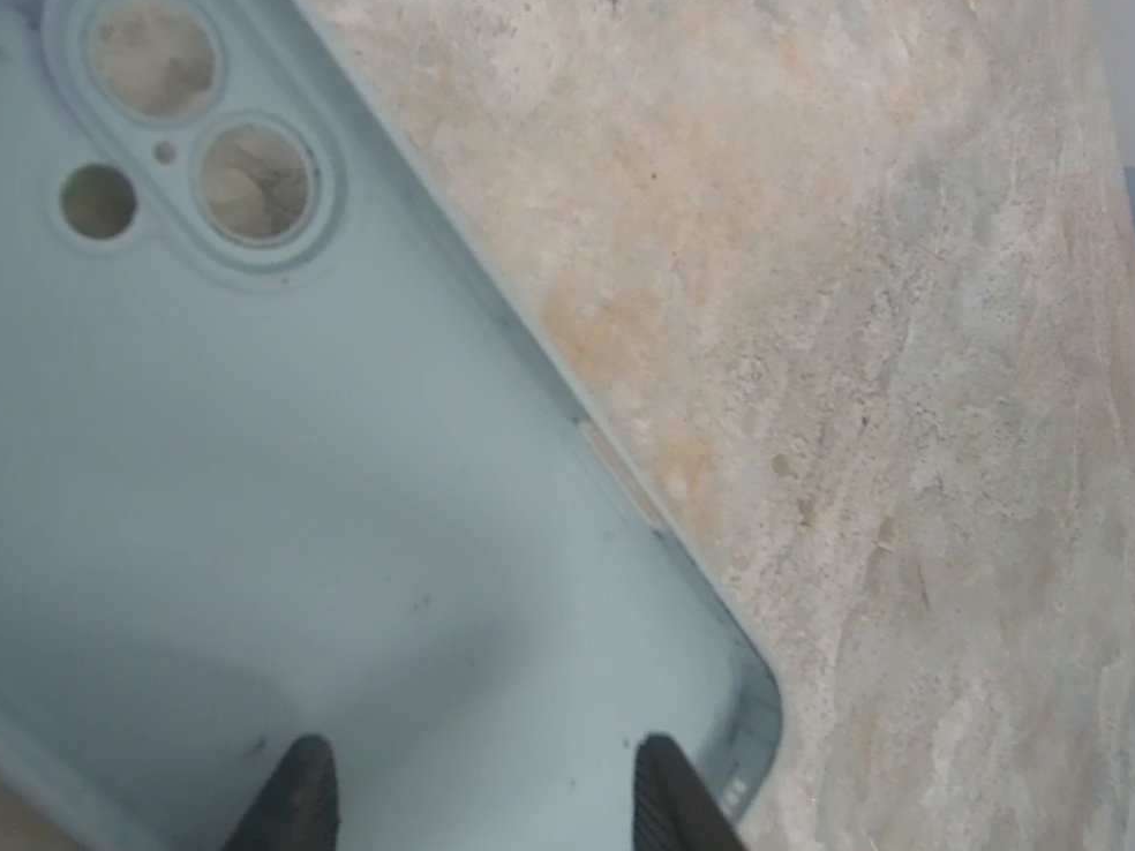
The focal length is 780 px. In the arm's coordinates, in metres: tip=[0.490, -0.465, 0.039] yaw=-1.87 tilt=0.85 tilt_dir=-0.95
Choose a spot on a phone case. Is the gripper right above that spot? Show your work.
Phone case: pixel (113, 464)
Going straight down, the gripper lands at: (404, 743)
Offset right in the image ≈ -0.039 m
Offset up in the image ≈ 0.035 m
Image right, in the arm's axes = (cos(yaw), sin(yaw)) = (cos(-1.87), sin(-1.87)) = (-0.295, -0.956)
Image up, in the arm's axes = (-sin(yaw), cos(yaw)) = (0.956, -0.295)
Move = offset right × image right + offset up × image up = -0.039 × (-0.295, -0.956) + 0.035 × (0.956, -0.295) = (0.045, 0.027) m
Target = tip + move = (0.490, -0.465) + (0.045, 0.027) = (0.535, -0.438) m
Length of the move = √(0.045² + 0.027²) = 0.052 m
Lined up (within 0.02 m)? 0.052 ≥ 0.02, so no
